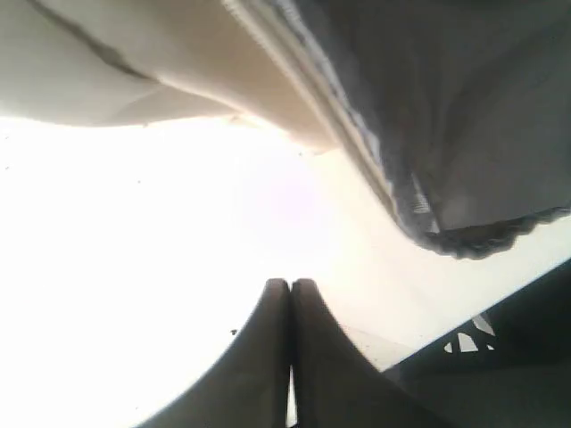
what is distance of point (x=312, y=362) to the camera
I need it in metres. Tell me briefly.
0.077 m.
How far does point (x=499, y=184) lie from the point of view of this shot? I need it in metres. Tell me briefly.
0.186 m or so.
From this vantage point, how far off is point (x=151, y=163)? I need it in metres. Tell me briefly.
Depth: 0.267 m.
